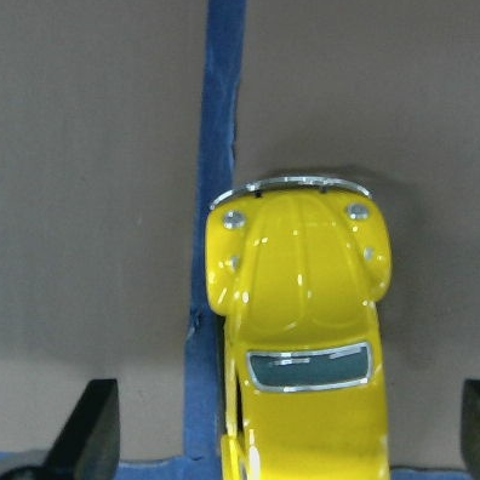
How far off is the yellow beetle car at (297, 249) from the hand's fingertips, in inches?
About 2.0 inches
